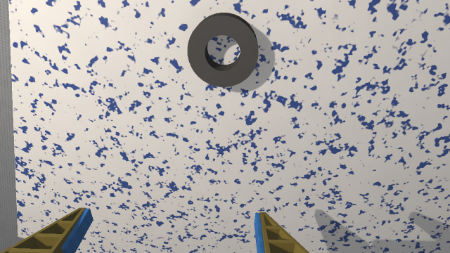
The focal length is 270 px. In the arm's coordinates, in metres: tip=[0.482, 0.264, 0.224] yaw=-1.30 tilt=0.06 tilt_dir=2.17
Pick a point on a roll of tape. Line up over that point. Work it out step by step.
Roll of tape: at (213, 68)
Where the gripper would land: (211, 88)
Error right in the image: about 0.005 m
Error up in the image: about 0.028 m
Image right, in the arm's axes = (cos(yaw), sin(yaw)) = (cos(-1.30), sin(-1.30)) = (0.267, -0.964)
Image up, in the arm's axes = (-sin(yaw), cos(yaw)) = (0.964, 0.267)
Move = error right * image right + error up * image up = 0.005 * (0.267, -0.964) + 0.028 * (0.964, 0.267) = (0.028, 0.003) m
Target = tip + move = (0.482, 0.264) + (0.028, 0.003) = (0.510, 0.267) m
Length of the move = sqrt(0.028^2 + 0.003^2) = 0.028 m
Already lined up (within 0.02 m)? 0.028 >= 0.02, so no
